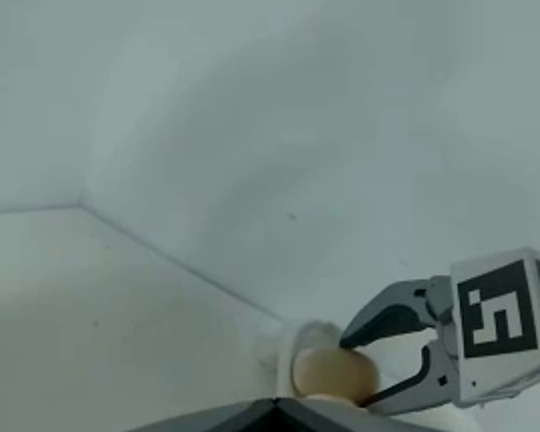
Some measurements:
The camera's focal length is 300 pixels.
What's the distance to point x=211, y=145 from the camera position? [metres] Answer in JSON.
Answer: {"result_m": 0.470}
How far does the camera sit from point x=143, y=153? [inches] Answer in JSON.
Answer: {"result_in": 20.1}
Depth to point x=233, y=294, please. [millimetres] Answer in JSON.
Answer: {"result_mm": 467}
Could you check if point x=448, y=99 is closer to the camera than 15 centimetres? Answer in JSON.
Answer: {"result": false}
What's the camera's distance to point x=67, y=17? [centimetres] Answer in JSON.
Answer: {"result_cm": 40.1}
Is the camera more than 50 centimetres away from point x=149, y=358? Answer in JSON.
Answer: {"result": false}
